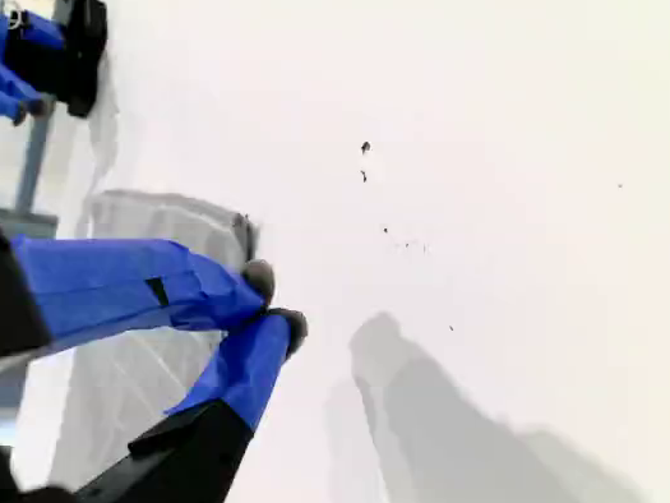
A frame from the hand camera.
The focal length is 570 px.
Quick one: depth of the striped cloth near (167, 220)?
That's 0.310 metres.
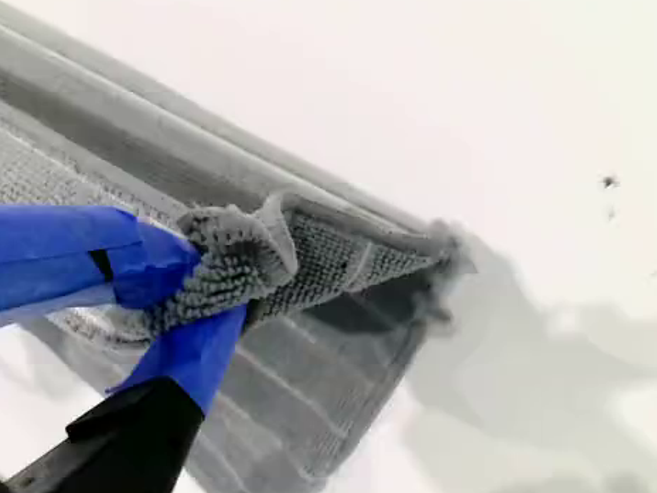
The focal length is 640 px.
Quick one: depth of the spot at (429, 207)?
That's 0.203 metres.
